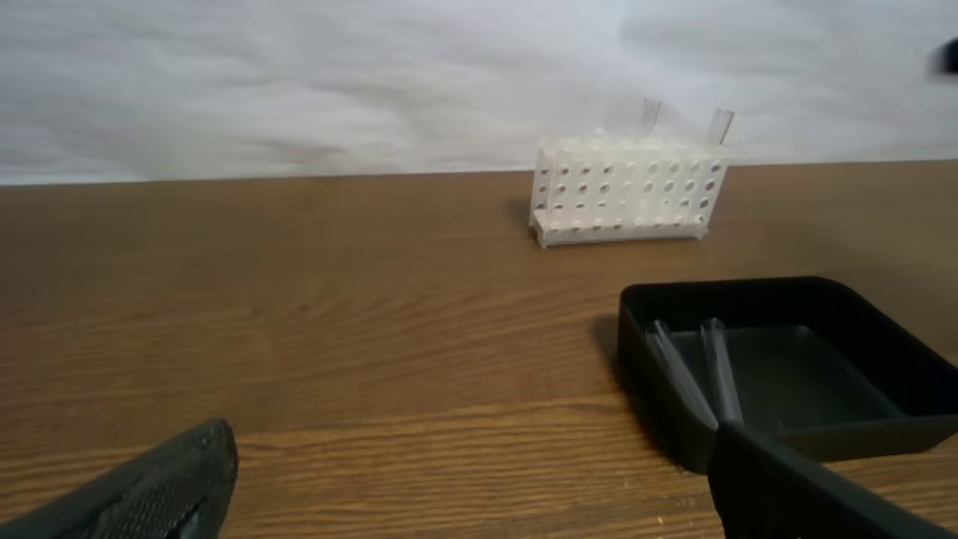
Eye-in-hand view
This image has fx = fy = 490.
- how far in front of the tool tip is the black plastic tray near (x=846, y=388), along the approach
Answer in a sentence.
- Counting only the direction the gripper points, the black plastic tray near (x=846, y=388) is ahead of the jaw tips by 19.7 centimeters.
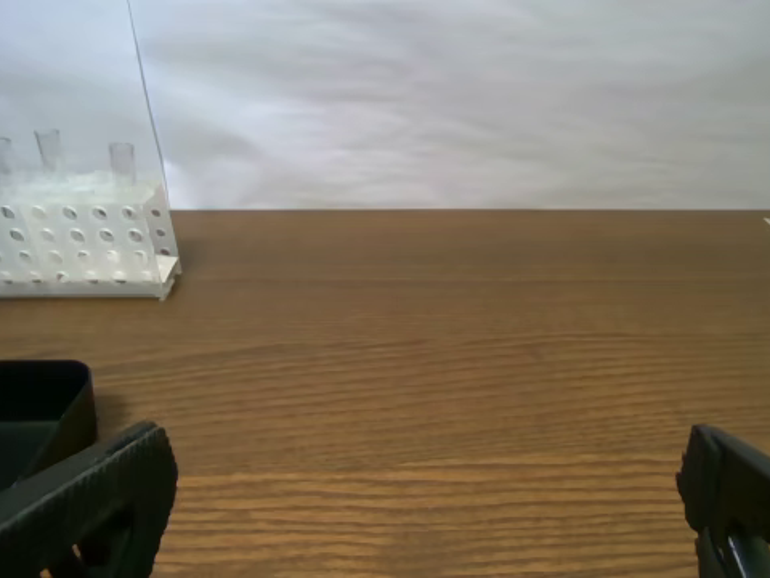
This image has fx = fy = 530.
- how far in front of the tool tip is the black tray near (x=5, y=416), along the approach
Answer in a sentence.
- Counting only the direction the gripper points, the black tray near (x=5, y=416) is ahead of the jaw tips by 13.7 centimeters.
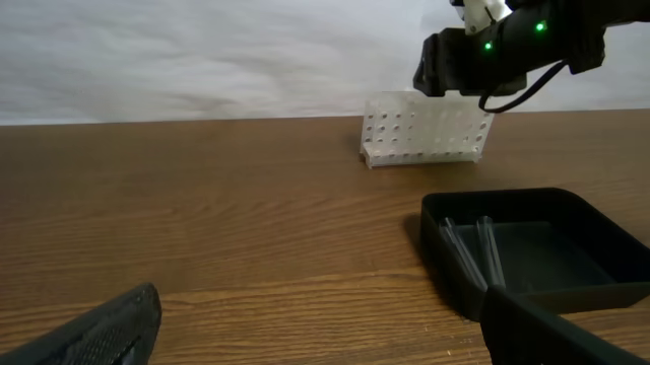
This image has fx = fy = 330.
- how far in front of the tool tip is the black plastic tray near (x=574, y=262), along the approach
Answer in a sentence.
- Counting only the direction the gripper points, the black plastic tray near (x=574, y=262) is ahead of the jaw tips by 19.9 centimeters.
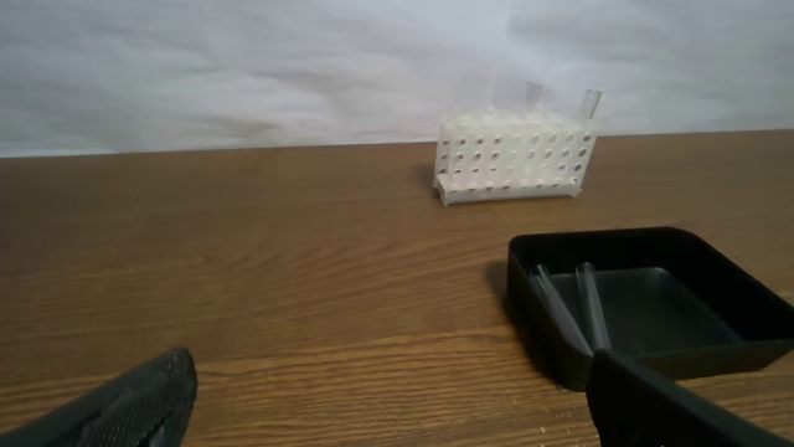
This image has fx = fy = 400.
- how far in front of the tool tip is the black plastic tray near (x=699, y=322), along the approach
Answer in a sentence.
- Counting only the direction the gripper points, the black plastic tray near (x=699, y=322) is ahead of the jaw tips by 19.7 centimeters.
